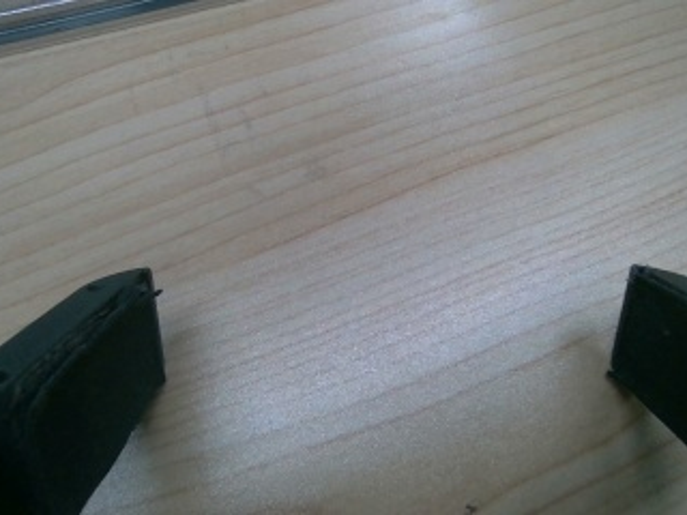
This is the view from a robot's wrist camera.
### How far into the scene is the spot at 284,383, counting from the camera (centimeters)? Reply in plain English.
I'd say 9.6 centimeters.

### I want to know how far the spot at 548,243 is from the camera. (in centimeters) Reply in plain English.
Estimated at 11.0 centimeters.

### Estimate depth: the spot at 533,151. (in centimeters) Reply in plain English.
Roughly 12.2 centimeters from the viewpoint.

